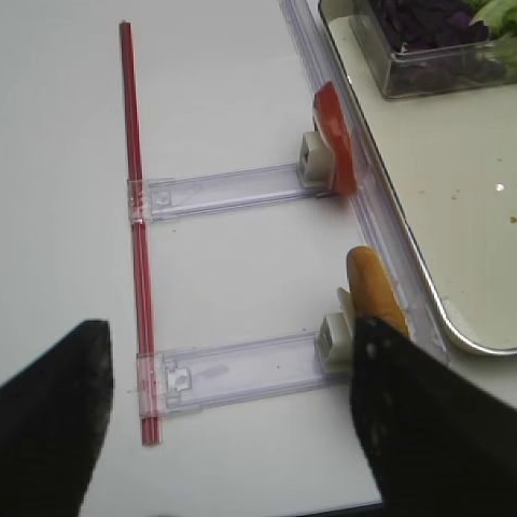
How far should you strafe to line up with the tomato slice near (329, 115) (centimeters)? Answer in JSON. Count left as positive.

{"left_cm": -7.1}

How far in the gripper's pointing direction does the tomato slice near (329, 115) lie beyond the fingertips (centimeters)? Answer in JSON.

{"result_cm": 26.4}

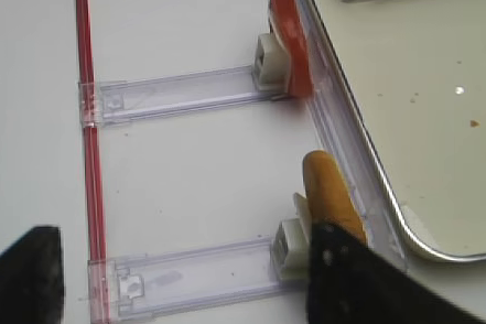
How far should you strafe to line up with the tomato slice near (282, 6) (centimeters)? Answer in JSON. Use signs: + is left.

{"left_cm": -7.1}

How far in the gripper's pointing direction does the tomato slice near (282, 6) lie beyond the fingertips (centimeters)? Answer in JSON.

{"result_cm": 27.4}

